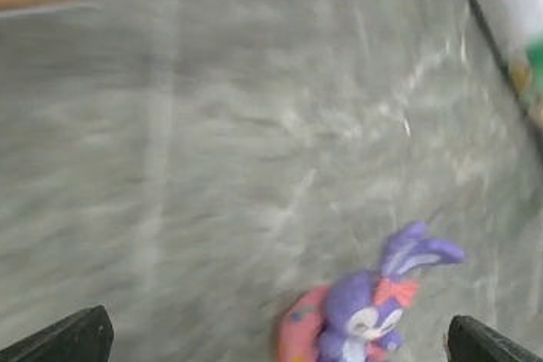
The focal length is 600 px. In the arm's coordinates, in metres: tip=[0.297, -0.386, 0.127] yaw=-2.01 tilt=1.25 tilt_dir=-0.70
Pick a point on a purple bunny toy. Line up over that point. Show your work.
Purple bunny toy: at (368, 301)
Spot straight below the gripper: (111, 360)
Offset right in the image ≈ 0.088 m
Offset up in the image ≈ 0.028 m
Image right, in the arm's axes = (cos(yaw), sin(yaw)) = (cos(-2.01), sin(-2.01)) = (-0.425, -0.905)
Image up, in the arm's axes = (-sin(yaw), cos(yaw)) = (0.905, -0.425)
Move = offset right · image right + offset up · image up = 0.088 · (-0.425, -0.905) + 0.028 · (0.905, -0.425) = (-0.012, -0.092) m
Goal = tip + move = (0.297, -0.386) + (-0.012, -0.092) = (0.285, -0.478) m
Distance to move = √((-0.012)² + (-0.092)²) = 0.093 m
Lined up before moving (within 0.02 m)? 0.093 ≥ 0.02, so no
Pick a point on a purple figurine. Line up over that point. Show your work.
Purple figurine: at (337, 339)
Spot straight below the gripper: (111, 360)
Offset right in the image ≈ 0.086 m
Offset up in the image ≈ 0.014 m
Image right, in the arm's axes = (cos(yaw), sin(yaw)) = (cos(-2.01), sin(-2.01)) = (-0.425, -0.905)
Image up, in the arm's axes = (-sin(yaw), cos(yaw)) = (0.905, -0.425)
Move = offset right · image right + offset up · image up = 0.086 · (-0.425, -0.905) + 0.014 · (0.905, -0.425) = (-0.024, -0.084) m
Goal = tip + move = (0.297, -0.386) + (-0.024, -0.084) = (0.273, -0.470) m
Distance to move = √((-0.024)² + (-0.084)²) = 0.087 m
Lined up before moving (within 0.02 m)? 0.087 ≥ 0.02, so no
